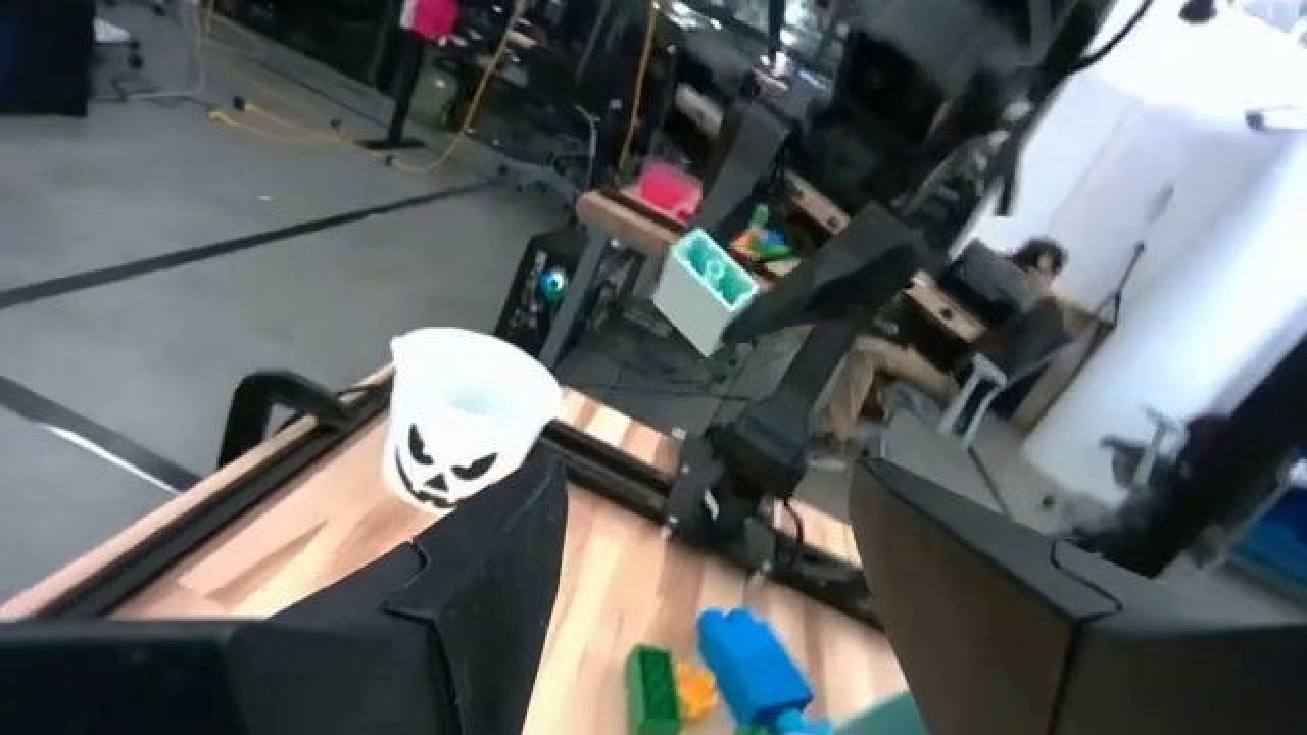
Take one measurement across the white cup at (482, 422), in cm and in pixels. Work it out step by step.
Physical size ≈ 12.4 cm
Edge pixels: (390, 415), (541, 428)
Size in the image = √((541 − 390)² + (428 − 415)²) = 152 px
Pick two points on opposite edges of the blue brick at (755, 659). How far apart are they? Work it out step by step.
Physical size ≈ 6.1 cm
Edge pixels: (718, 680), (780, 645)
Size in the image = √((780 − 718)² + (680 − 645)²) = 71 px
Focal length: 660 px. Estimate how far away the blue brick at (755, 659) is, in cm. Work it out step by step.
Distance = focal length × physical size / size in the image = 660 × 6.1 / 71 = 56.7 cm
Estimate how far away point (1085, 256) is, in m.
3.96
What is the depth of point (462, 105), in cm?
470.8
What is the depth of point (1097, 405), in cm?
383.0
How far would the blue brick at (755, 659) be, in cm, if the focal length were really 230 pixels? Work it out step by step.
Distance = focal length × physical size / size in the image = 230 × 6.1 / 71 = 19.8 cm
